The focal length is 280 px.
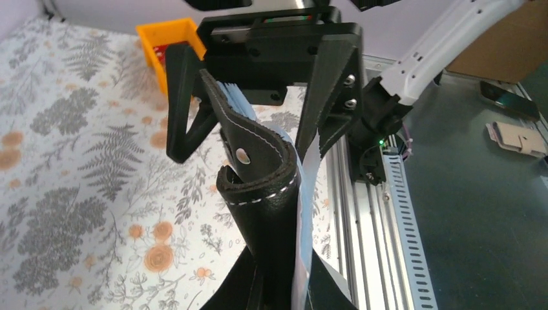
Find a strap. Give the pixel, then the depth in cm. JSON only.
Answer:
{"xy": [240, 139], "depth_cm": 9.3}

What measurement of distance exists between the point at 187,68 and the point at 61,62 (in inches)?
22.66

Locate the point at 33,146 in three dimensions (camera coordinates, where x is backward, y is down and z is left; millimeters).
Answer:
(-469, -13, 409)

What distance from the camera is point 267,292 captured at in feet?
0.25

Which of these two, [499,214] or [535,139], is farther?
[535,139]

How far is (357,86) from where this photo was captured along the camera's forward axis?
0.544ft

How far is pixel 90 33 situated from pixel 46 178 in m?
0.39

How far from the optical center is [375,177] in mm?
536

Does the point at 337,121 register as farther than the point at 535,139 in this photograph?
No

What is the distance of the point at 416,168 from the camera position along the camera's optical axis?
57.8cm

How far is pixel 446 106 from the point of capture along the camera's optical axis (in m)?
0.71

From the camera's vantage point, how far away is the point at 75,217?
1.364ft

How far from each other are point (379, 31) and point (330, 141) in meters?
0.68

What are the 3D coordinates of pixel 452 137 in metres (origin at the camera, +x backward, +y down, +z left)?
(-0.648, -0.038, -0.414)

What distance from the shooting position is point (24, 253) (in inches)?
14.94

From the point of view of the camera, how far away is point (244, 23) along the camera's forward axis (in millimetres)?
185

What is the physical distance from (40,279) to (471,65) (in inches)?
40.81
